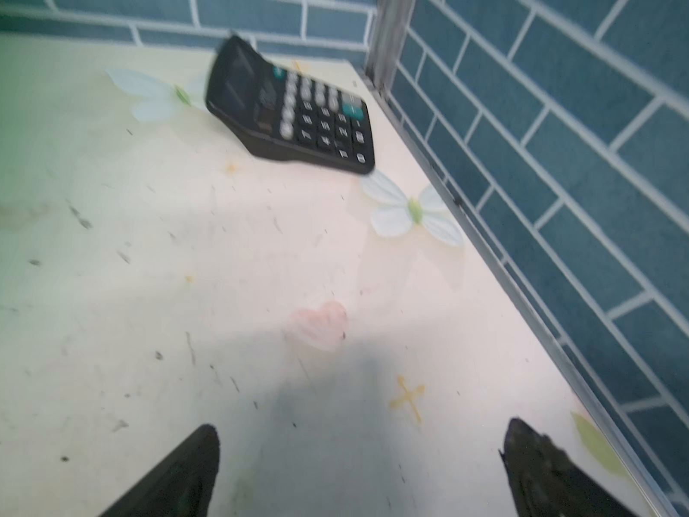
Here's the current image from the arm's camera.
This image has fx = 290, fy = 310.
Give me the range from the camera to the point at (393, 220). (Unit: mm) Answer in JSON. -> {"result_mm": 253}
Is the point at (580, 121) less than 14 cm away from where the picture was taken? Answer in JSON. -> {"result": false}
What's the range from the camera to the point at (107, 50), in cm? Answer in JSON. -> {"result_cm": 30}
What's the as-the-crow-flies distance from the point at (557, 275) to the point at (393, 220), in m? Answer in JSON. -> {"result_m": 0.17}
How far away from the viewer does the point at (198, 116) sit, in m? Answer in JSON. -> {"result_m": 0.27}
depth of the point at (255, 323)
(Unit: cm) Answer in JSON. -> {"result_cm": 18}
